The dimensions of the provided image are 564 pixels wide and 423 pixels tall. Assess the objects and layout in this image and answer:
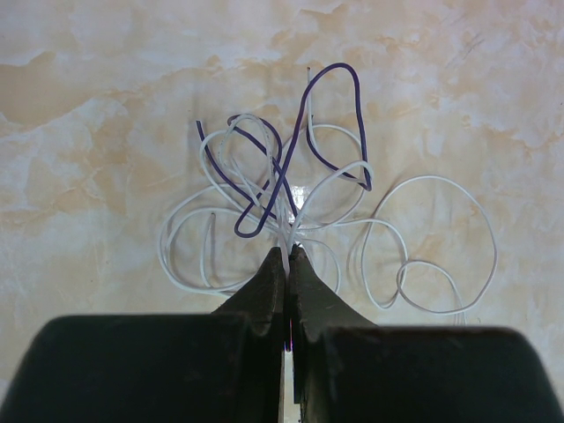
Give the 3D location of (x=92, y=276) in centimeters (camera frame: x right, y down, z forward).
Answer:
(-9.0, 3.0, 15.8)

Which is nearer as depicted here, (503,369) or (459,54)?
(503,369)

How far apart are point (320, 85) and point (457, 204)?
123 mm

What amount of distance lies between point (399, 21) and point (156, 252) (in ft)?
0.62

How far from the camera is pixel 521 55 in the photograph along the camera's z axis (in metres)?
0.24

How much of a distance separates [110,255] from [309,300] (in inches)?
4.44

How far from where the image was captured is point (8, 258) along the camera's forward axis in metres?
0.15

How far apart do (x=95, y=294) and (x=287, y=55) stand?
152 mm

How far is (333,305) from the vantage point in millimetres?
87

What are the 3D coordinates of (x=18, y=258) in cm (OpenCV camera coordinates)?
(-11.6, 2.0, 14.7)

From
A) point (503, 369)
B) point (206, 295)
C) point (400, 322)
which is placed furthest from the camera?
point (400, 322)

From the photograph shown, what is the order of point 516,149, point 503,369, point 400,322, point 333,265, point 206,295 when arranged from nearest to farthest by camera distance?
point 503,369, point 206,295, point 333,265, point 400,322, point 516,149

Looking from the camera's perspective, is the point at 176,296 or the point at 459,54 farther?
the point at 459,54

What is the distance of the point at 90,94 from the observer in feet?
0.50

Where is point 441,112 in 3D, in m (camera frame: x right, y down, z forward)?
(0.099, -0.064, 0.219)

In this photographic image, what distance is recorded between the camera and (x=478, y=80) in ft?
0.74

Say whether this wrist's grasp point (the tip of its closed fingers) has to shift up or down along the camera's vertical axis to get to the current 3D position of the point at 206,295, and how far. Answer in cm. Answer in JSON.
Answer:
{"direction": "down", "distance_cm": 2.4}

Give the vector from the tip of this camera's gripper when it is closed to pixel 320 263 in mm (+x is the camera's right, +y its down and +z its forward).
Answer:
(18, 11, 49)

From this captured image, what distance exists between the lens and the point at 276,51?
0.586ft

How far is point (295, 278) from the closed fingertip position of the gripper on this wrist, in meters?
0.04

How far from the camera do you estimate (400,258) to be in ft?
0.71

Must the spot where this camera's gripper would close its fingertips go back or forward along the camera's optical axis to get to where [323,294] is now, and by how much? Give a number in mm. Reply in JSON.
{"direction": "back", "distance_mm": 54}

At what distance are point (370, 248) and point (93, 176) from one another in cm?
15.3

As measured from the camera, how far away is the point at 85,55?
5.88 inches

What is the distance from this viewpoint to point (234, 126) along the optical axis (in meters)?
0.17

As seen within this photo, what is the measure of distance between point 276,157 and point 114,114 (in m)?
0.08

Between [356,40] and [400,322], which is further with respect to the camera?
[400,322]
